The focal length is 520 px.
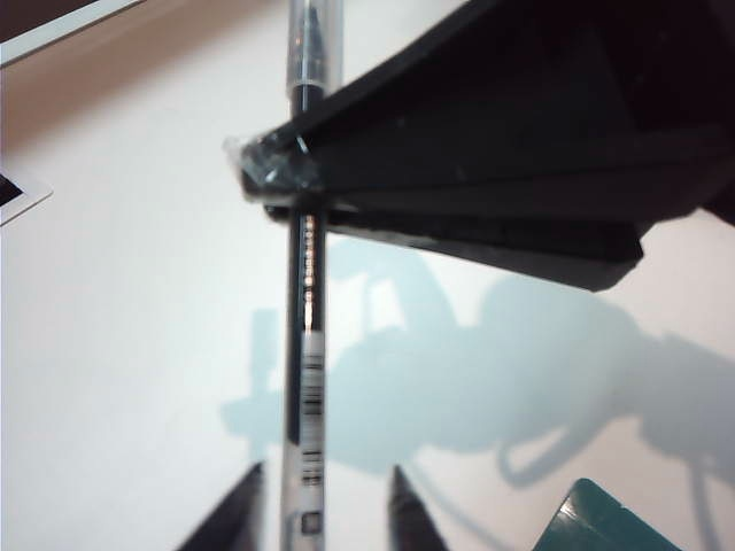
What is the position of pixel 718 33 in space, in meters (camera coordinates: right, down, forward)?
(0.045, -0.032, 0.068)

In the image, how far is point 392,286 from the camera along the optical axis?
303 millimetres

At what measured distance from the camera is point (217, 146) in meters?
0.371

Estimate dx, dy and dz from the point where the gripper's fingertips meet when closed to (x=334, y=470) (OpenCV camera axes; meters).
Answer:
(-0.010, 0.052, 0.147)

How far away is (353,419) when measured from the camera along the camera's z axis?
256 millimetres

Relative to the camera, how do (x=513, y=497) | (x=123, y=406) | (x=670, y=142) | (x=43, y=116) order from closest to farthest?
(x=670, y=142), (x=513, y=497), (x=123, y=406), (x=43, y=116)

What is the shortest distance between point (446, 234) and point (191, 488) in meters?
0.189

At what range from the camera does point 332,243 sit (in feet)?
1.053

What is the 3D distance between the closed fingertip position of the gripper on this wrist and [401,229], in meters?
0.053

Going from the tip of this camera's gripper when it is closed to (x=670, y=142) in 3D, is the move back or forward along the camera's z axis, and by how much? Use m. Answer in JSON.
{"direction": "back", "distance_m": 0.024}

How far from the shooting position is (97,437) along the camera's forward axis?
248mm

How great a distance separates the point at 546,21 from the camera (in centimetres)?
9.1

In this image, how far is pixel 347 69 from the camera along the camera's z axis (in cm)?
43.1

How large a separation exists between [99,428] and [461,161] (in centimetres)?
23.8

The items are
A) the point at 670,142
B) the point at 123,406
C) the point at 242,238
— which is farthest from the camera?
the point at 242,238

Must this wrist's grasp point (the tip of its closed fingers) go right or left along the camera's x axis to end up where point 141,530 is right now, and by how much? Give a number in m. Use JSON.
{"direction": "left", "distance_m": 0.092}

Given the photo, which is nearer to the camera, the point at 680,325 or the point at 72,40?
the point at 680,325

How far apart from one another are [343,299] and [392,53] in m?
0.253

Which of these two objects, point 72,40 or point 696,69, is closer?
point 696,69

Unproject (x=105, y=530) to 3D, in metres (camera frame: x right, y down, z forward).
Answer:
(-0.117, 0.109, 0.224)

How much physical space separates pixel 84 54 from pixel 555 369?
439 millimetres

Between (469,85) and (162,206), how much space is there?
288 mm

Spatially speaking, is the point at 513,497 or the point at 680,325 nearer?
the point at 513,497

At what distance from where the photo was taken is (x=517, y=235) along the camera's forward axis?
0.364ft

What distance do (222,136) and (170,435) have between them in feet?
0.719

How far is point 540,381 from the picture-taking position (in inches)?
10.62

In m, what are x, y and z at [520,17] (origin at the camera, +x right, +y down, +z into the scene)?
(0.025, -0.045, 0.091)
